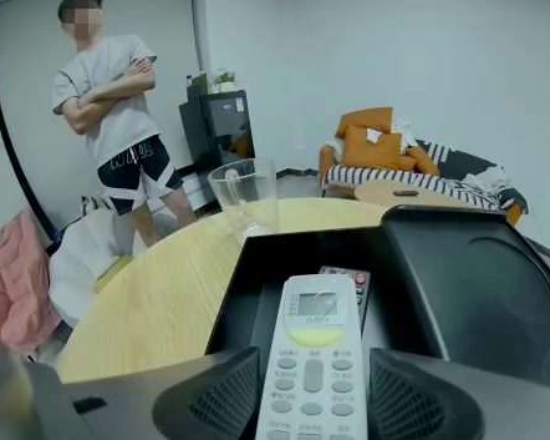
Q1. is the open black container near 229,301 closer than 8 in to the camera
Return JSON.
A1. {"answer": true}

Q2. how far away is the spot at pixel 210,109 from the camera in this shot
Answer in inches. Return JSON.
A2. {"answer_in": 49.9}

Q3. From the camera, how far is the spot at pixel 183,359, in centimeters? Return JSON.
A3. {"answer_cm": 13.7}

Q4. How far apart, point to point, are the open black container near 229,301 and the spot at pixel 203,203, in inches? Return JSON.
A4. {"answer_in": 79.9}

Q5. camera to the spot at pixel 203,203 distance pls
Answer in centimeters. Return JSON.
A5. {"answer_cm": 200.8}

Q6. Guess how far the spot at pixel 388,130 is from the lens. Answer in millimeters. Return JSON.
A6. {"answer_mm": 1455}

